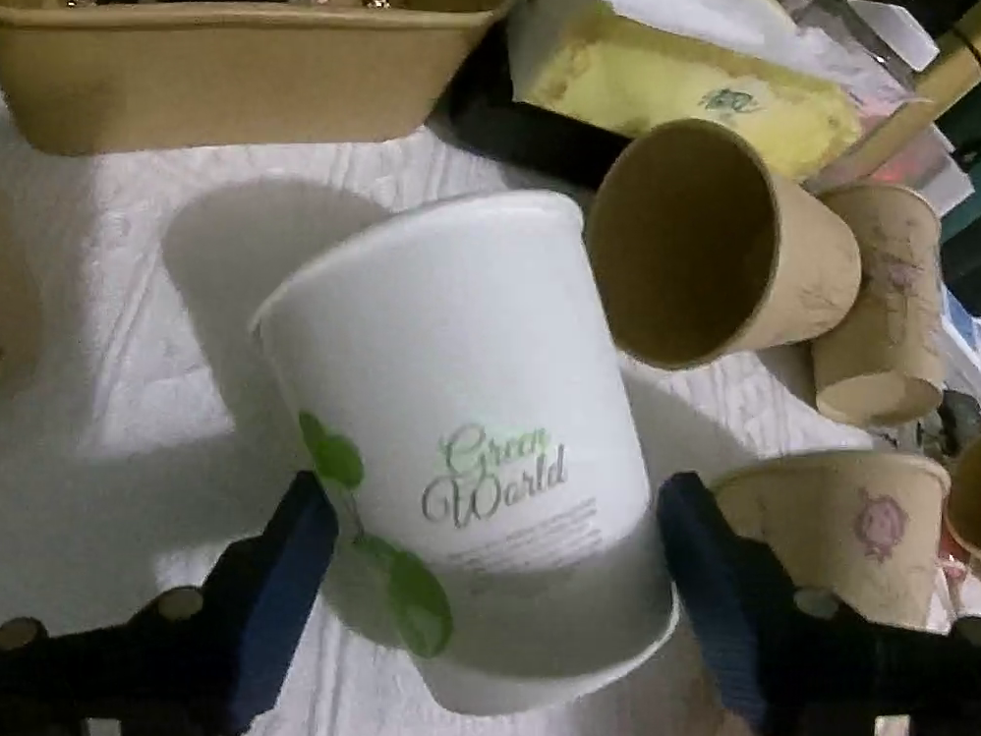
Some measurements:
[request] Starting at the camera, which would the arm touch after the shorter straight move, the white paper cup or the yellow tissue pack?
[reply] the white paper cup
[request] Which is horizontally closer to the left edge of the image, the yellow tissue pack or the white paper cup?
[reply] the white paper cup
[request] Does nudging the yellow tissue pack on its right side, as the camera sees it, move it closer or farther, relative to the white paper cup?
[reply] closer
[request] Scanning the photo from top to bottom, which of the yellow tissue pack or the white paper cup would you reach first?
[reply] the yellow tissue pack
[request] If this photo were flipped upside down, would the yellow tissue pack appear below the white paper cup?
[reply] yes
